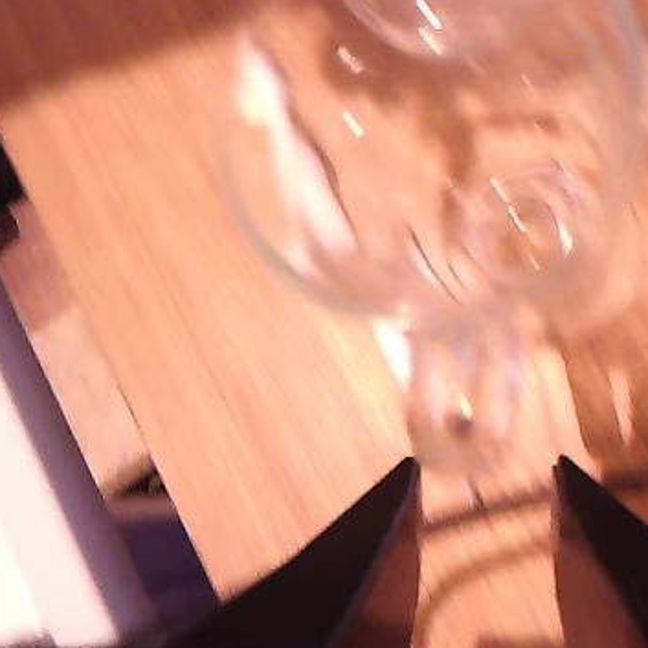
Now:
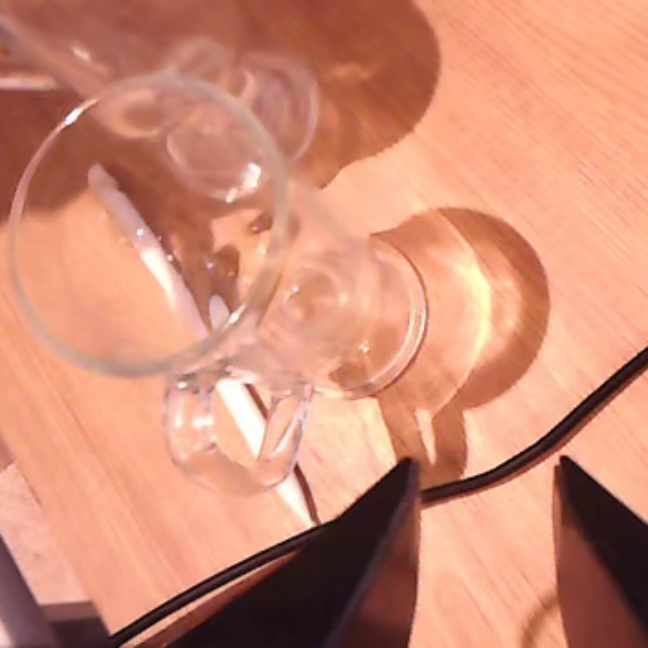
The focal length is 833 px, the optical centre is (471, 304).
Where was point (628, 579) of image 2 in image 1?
on the gripper
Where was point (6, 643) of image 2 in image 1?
[80, 575]
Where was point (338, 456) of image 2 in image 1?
[508, 415]
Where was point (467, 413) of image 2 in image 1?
out of view
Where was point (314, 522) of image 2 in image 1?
[472, 491]
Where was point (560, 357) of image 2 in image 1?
out of view
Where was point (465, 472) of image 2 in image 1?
out of view
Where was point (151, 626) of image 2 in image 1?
hidden
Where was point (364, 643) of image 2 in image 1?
on the gripper
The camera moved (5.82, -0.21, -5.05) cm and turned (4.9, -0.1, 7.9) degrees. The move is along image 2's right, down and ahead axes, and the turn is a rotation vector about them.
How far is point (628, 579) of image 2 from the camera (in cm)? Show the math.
Match in image 1: it moves with the camera, so can't triangulate
Depth ≈ 9.2 cm
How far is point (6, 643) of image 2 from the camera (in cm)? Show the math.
Match in image 1: (80, 575)
Lens distortion: small
With the camera's turn undone = (80, 575) rotated by (-4.9, 0.1, -7.9) degrees = (115, 709)
Shift in x = 115 - 6 = 109 px
Pixels from centre = 115 - 471 = -356 px
Depth = (focal length × move right - pixels from centre × move ahead) / shift = (833 × 5.82 - (-356) × (-5.05)) / 109 = (4848.06 - 1797.8) / 109 = 3050.26 / 109 = 28.0 cm
